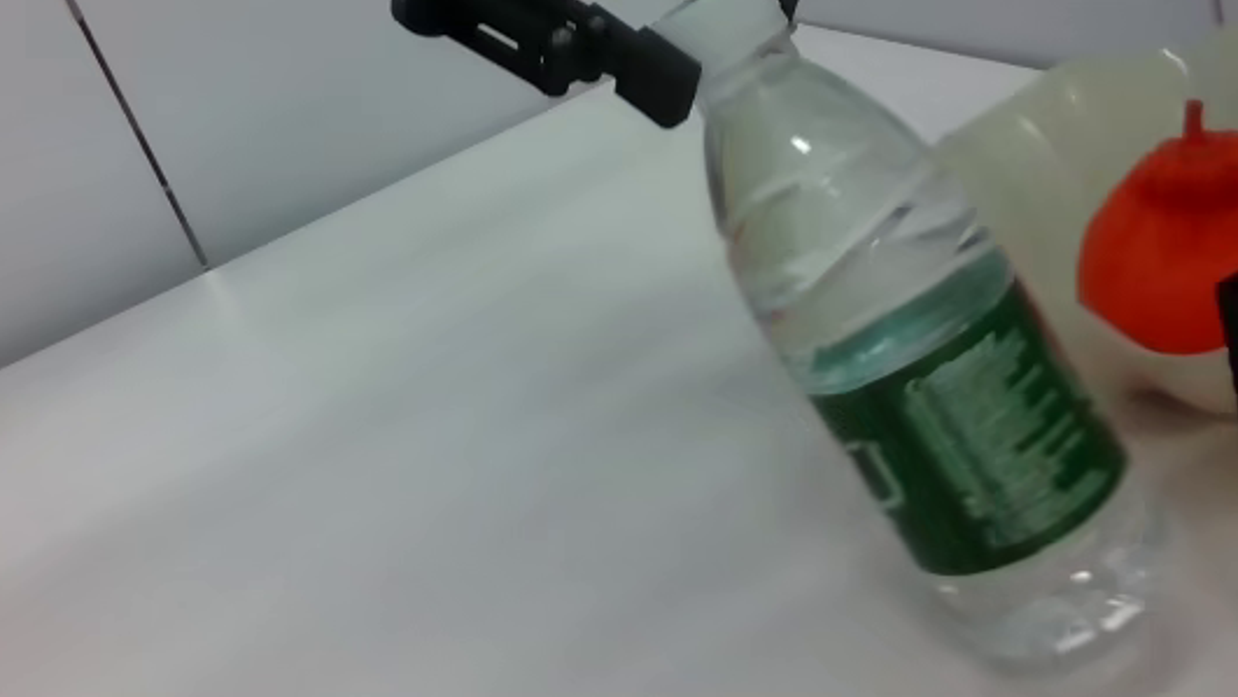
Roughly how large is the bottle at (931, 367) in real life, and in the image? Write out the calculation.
True span ≈ 18.8 cm
Edge pixels: (693, 1), (1110, 642)
Span in pixels = √((1110 − 693)² + (642 − 1)²) = 765 px
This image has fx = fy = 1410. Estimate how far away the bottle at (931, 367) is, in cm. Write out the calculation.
Distance from the camera = focal length × true span / span in pixels = 1410 × 18.8 / 765 = 34.7 cm
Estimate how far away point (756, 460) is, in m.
0.489
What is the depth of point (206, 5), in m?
0.847
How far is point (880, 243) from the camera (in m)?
0.325
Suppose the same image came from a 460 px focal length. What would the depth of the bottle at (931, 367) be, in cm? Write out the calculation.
Distance from the camera = focal length × true span / span in pixels = 460 × 18.8 / 765 = 11.3 cm
